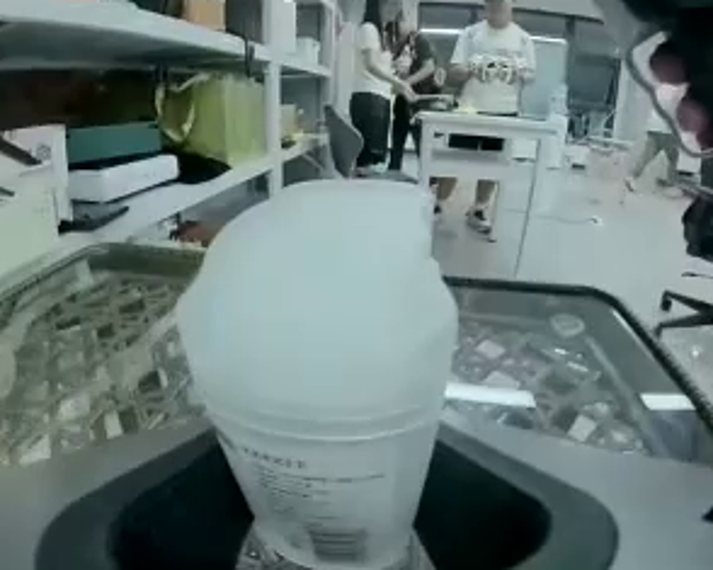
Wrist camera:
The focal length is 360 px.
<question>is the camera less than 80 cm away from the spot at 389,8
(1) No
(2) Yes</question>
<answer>1</answer>
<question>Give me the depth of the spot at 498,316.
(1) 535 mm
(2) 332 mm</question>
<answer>2</answer>
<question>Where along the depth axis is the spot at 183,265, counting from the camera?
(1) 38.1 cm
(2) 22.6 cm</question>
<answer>1</answer>
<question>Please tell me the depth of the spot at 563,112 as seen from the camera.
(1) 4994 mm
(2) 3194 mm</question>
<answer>1</answer>
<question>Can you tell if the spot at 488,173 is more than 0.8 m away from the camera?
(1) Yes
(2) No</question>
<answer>1</answer>
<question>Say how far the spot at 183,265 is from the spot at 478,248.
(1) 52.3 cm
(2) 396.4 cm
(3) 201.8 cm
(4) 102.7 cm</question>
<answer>3</answer>
